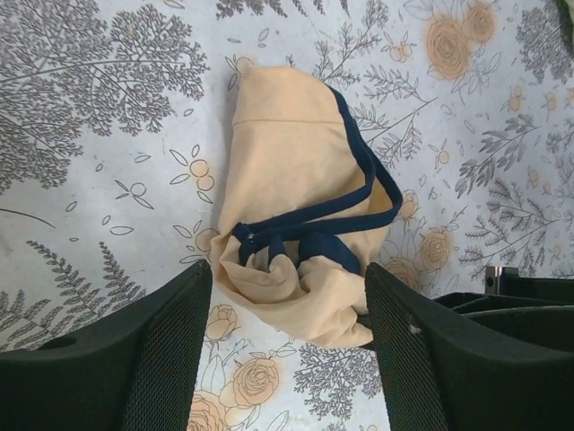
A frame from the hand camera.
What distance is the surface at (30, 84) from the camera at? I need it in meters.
0.168

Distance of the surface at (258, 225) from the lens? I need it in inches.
7.6

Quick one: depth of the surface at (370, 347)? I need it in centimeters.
22.2

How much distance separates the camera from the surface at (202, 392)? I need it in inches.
7.8

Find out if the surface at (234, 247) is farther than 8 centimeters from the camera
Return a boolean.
True

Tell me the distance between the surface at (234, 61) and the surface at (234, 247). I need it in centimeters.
9.9

